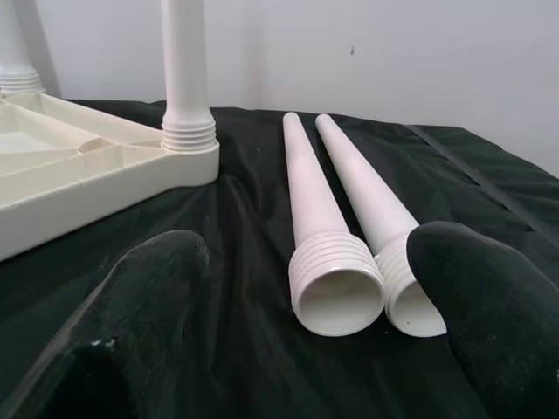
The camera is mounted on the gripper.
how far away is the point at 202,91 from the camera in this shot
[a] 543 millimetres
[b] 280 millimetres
[b]
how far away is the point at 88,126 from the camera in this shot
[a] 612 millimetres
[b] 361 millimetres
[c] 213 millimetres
[b]
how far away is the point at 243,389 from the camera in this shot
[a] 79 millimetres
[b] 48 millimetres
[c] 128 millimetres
[c]
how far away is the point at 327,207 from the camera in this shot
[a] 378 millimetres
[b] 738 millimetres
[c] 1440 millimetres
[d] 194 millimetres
[d]
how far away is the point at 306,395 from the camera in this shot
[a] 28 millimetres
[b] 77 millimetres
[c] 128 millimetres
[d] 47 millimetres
[c]
